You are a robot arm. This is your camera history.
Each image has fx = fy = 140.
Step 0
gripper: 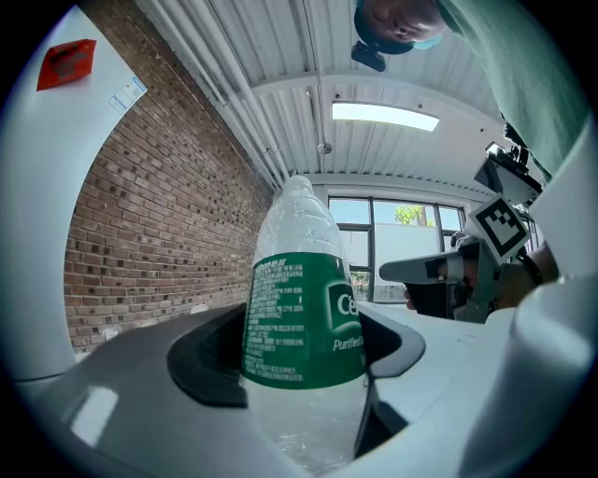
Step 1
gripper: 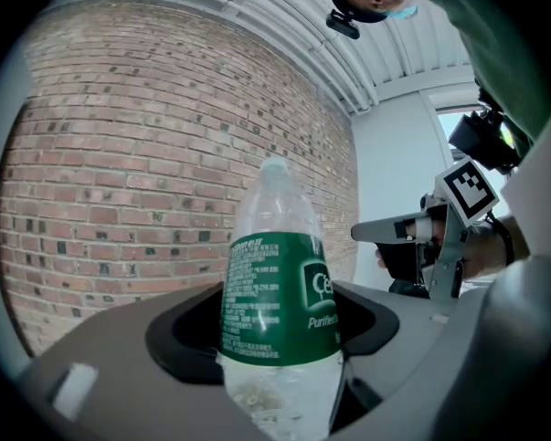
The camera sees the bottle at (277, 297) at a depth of 0.06 m.
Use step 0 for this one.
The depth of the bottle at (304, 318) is 0.06 m.
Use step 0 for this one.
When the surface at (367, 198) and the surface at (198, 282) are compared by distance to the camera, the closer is the surface at (198, 282).
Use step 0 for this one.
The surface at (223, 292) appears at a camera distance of 1.50 m.
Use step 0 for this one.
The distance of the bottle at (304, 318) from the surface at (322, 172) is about 2.97 m.
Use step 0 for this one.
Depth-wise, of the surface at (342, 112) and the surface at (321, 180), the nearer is the surface at (342, 112).
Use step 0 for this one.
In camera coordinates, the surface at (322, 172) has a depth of 2.67 m.
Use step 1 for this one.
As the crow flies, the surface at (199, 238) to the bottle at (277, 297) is 0.49 m.
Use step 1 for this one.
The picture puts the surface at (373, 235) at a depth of 0.16 m.
